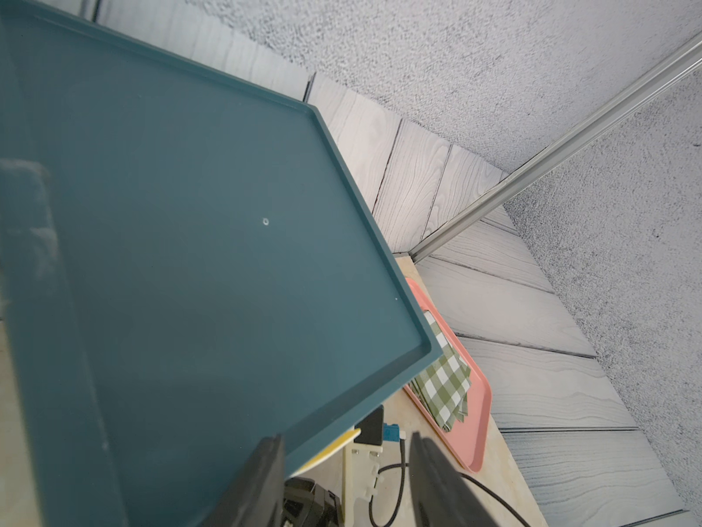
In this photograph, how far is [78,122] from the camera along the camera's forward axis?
0.358 ft

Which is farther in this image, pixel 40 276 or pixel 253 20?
pixel 253 20

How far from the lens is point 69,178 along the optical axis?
9.8 cm

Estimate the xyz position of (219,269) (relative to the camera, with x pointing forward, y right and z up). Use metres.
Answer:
(0.122, -0.056, -0.003)

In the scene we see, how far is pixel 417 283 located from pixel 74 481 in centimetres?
64.2

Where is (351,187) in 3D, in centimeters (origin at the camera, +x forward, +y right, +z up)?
(22.0, 0.0, 5.1)

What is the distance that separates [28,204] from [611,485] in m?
0.834

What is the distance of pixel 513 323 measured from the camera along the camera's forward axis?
627 mm

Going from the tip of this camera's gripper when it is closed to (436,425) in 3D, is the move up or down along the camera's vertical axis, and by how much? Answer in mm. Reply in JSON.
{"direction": "down", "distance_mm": 191}

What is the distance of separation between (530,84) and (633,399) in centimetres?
51.9

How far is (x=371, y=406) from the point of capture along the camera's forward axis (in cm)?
14.0

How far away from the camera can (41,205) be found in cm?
8.6

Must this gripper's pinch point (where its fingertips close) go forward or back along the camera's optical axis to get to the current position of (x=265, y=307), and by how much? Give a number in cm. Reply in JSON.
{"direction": "forward", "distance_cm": 3.6}

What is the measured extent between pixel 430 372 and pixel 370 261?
398 millimetres

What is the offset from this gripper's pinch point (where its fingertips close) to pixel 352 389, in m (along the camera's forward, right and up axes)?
(0.046, 0.005, -0.002)

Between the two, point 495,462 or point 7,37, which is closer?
point 7,37

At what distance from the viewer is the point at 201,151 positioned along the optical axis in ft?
0.478

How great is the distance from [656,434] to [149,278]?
0.757 meters

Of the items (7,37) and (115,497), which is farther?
(7,37)

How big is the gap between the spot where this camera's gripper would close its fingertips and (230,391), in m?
0.042

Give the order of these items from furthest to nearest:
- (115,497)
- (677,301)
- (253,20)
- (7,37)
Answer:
1. (677,301)
2. (253,20)
3. (7,37)
4. (115,497)

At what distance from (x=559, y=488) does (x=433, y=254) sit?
50.9 centimetres

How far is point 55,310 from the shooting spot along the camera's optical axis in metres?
0.078

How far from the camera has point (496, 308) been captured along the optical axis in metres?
0.645

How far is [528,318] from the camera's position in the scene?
24.04 inches

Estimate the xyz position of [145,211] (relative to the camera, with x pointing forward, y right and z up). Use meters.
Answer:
(0.112, -0.081, 0.019)

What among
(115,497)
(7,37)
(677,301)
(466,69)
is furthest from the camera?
(677,301)
